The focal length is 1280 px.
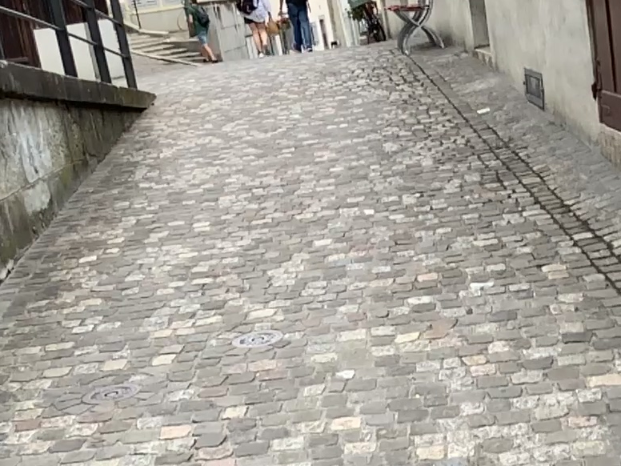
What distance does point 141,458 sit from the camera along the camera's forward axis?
379 centimetres

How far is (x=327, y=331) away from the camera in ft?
15.5

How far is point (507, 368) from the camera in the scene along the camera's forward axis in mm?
4087

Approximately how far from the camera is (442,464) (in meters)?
3.44

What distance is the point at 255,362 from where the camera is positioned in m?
4.51
